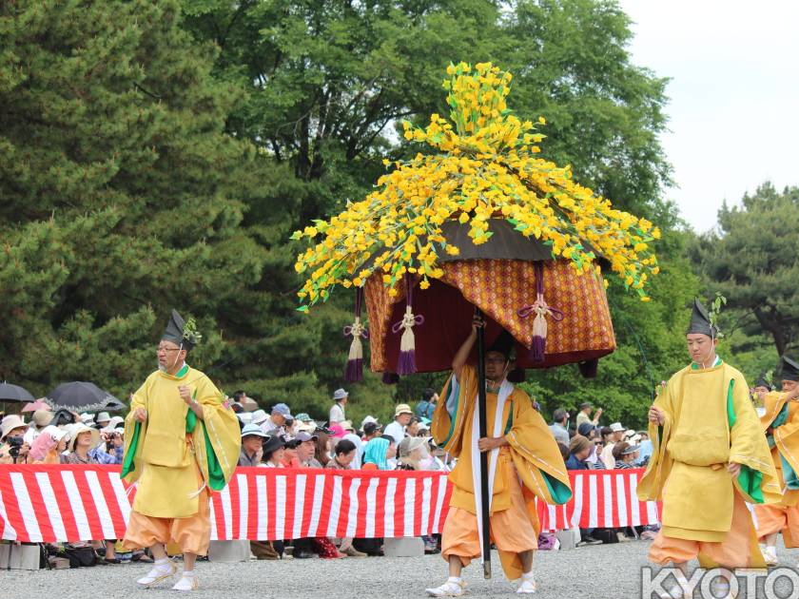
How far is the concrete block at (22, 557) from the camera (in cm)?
1207.0
